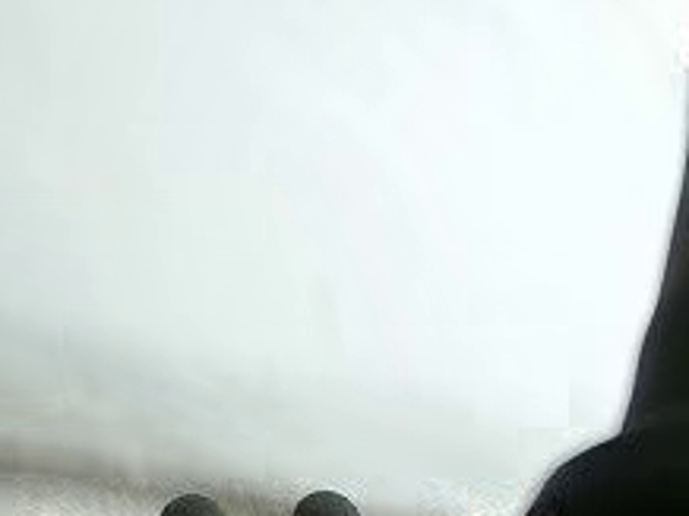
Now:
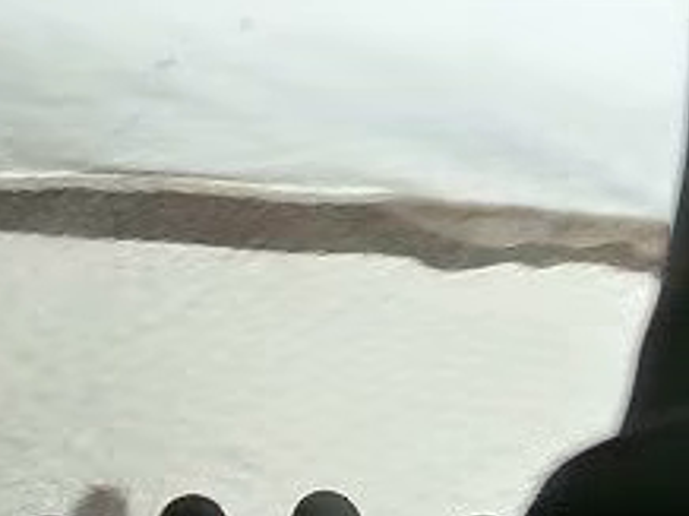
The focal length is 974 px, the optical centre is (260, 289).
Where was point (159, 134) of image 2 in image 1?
[265, 443]
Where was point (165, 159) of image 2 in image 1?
[266, 464]
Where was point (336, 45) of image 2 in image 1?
[403, 385]
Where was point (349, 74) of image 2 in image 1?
[411, 410]
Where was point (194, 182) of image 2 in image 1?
[285, 484]
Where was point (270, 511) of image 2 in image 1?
out of view
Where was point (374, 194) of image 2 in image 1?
[420, 510]
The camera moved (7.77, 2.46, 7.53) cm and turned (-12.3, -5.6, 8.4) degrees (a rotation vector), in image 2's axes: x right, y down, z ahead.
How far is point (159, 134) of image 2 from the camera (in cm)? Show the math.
Same point in image 1: (265, 443)
Lens distortion: small
With the camera's turn undone = (265, 443) rotated by (12.3, 5.6, -8.4) degrees = (367, 224)
Parallax in x = 367 - 159 = 208 px
Pixels from centre = 367 - 260 = 107 px
Depth = (focal length * move right - pixels from centre * move ahead) / parallax = (974 * 7.77 - 107 * 7.53) / 208 = (7567.98 - 805.71) / 208 = 6762.27 / 208 = 32.5 cm
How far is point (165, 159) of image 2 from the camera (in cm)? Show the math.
Same point in image 1: (266, 464)
Lens distortion: small
With the camera's turn undone = (266, 464) rotated by (12.3, 5.6, -8.4) degrees = (371, 244)
Parallax in x = 371 - 165 = 206 px
Pixels from centre = 371 - 260 = 111 px
Depth = (focal length * move right - pixels from centre * move ahead) / parallax = (974 * 7.77 - 111 * 7.53) / 206 = (7567.98 - 835.83) / 206 = 6732.15 / 206 = 32.7 cm
